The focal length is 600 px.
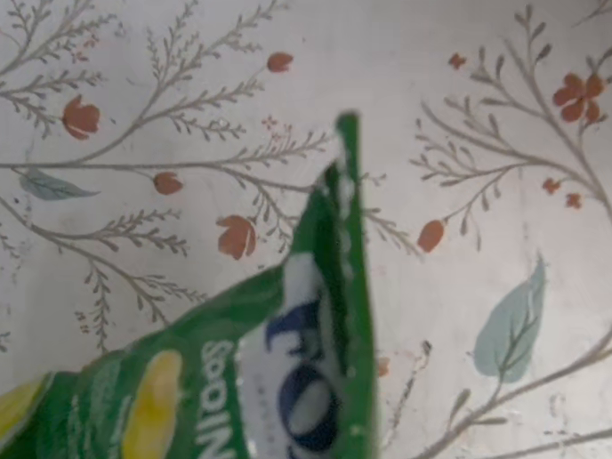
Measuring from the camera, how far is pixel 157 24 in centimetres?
17.8

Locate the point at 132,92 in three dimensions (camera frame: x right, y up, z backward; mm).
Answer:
(-50, 35, -174)

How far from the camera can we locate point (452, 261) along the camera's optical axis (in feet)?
0.546

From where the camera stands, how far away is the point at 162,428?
74 millimetres

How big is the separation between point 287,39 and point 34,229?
88mm

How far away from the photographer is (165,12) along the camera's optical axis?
178 mm

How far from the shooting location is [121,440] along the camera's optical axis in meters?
0.079

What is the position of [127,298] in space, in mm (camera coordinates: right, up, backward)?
(-51, -19, -163)

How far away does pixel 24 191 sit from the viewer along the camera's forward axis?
0.550 feet

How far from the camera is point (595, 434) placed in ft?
0.521

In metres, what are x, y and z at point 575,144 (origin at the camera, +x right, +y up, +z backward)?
(0.069, 0.019, -0.173)

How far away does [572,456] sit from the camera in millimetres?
158

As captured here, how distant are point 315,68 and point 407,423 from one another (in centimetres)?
9.4

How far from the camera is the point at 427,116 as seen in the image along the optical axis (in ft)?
0.571

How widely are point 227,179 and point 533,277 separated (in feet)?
0.280

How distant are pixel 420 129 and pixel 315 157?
0.095 feet
